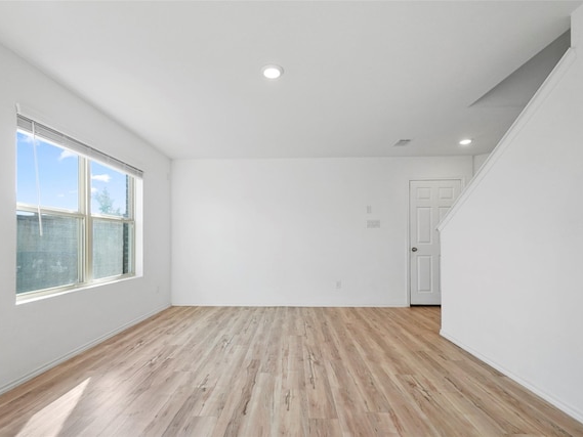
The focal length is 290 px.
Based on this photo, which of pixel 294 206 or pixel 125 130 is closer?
pixel 125 130

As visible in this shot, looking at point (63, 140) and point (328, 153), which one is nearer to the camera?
point (63, 140)

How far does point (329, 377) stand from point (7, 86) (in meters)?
3.24

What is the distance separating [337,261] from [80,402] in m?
3.73

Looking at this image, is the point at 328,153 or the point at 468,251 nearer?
the point at 468,251

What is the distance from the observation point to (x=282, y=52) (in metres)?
2.05

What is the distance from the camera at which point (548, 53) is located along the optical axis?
237cm

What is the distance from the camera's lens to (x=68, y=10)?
1.63 metres

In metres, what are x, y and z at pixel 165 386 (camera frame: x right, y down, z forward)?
(-0.94, 1.25, 2.10)

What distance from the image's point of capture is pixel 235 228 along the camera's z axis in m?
4.87

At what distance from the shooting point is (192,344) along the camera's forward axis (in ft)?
9.73

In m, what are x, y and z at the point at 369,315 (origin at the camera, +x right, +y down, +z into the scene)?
(1.13, 1.42, 4.25)

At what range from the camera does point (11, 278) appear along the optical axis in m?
2.03

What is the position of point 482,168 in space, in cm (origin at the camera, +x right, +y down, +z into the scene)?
(172, -45, 267)

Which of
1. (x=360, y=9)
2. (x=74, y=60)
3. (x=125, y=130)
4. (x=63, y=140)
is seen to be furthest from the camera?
(x=125, y=130)

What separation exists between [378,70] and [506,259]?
185 centimetres

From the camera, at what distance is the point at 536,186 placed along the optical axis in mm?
2089

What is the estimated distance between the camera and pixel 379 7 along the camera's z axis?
1.68 metres

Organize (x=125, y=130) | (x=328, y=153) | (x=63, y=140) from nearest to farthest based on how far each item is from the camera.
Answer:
1. (x=63, y=140)
2. (x=125, y=130)
3. (x=328, y=153)

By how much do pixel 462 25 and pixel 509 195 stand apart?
1337 mm

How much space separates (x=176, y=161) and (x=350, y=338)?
3890mm

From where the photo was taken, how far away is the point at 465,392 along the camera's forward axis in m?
2.09

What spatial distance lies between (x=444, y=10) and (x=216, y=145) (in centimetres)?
315
